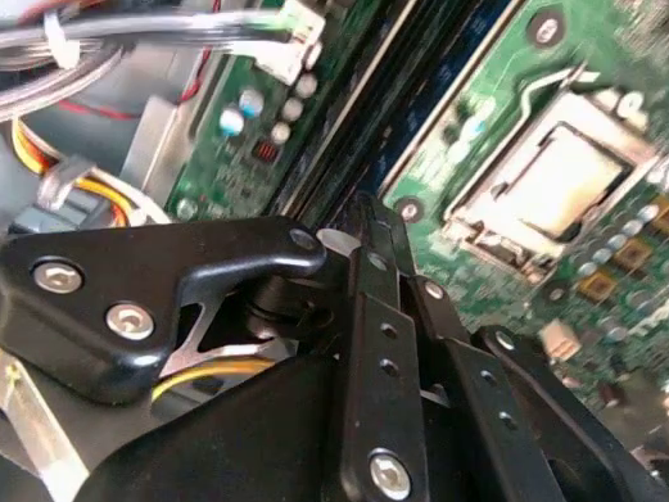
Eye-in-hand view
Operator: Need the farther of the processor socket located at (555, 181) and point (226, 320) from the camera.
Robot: The processor socket located at (555, 181)
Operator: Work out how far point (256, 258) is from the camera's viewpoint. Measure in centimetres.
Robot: About 10.4 cm
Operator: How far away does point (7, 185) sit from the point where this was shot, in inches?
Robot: About 6.2 in
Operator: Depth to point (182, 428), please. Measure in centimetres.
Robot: About 6.6 cm
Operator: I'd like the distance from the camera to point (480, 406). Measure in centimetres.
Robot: About 8.5 cm
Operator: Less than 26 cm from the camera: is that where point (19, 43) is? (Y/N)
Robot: Y
